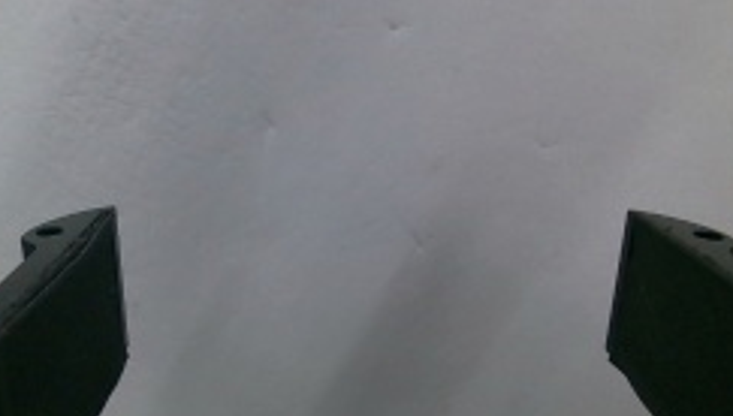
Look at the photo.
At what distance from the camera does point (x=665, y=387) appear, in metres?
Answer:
roughly 0.094 metres
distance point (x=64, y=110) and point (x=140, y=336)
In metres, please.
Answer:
roughly 0.060 metres
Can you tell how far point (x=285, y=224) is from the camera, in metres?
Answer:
roughly 0.156 metres
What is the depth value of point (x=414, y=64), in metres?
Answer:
roughly 0.149 metres
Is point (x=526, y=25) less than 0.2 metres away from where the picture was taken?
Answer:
yep
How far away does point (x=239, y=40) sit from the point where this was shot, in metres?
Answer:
roughly 0.149 metres
